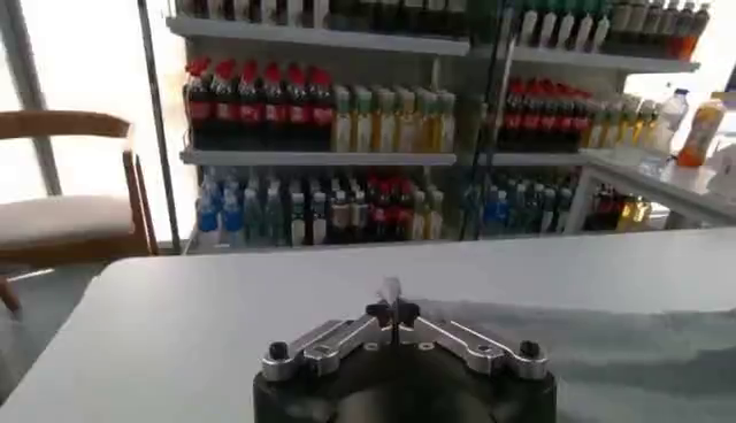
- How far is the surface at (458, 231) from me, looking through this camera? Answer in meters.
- roughly 1.37 m
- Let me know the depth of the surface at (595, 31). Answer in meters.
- roughly 1.32 m
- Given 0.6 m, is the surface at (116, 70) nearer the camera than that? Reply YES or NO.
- NO
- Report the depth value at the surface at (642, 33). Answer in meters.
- roughly 1.37 m
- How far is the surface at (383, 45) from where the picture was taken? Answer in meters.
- roughly 1.14 m
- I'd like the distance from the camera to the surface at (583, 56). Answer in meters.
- roughly 1.32 m
